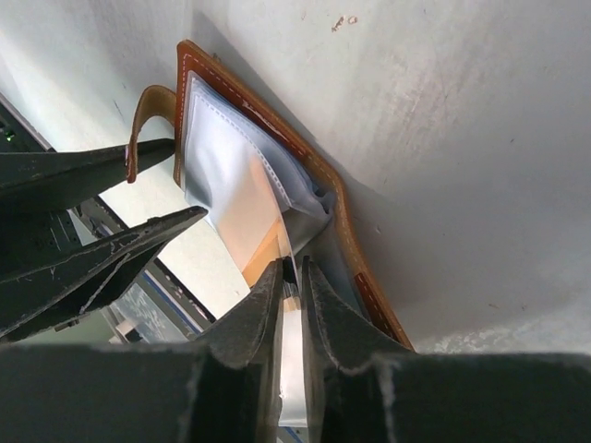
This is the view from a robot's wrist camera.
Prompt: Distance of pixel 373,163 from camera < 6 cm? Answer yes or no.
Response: No.

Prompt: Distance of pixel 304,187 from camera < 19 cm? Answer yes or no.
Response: Yes.

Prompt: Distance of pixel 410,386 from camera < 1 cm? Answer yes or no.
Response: No.

